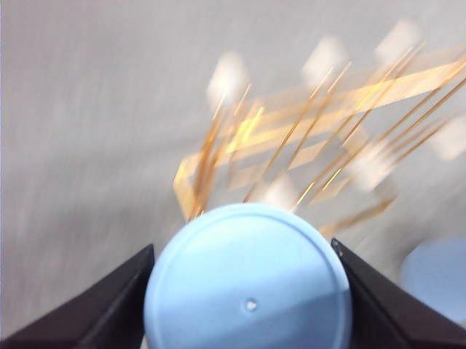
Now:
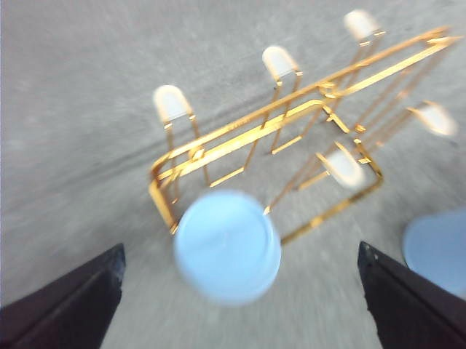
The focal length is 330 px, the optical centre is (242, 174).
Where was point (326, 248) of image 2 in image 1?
hidden
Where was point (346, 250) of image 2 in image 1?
hidden
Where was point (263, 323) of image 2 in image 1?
hidden
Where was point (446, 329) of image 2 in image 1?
on the gripper
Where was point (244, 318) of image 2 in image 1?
hidden
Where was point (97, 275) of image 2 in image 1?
on the gripper
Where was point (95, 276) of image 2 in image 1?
on the gripper
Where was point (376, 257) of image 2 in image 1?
on the gripper
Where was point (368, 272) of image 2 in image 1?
on the gripper
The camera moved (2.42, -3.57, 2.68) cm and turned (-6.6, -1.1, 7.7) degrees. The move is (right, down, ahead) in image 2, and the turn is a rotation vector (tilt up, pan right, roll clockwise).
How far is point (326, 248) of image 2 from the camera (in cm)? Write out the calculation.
In image 1: hidden, so can't triangulate
Depth ~ 34.9 cm
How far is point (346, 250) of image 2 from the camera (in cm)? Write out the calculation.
In image 1: hidden, so can't triangulate
Depth ~ 35.0 cm
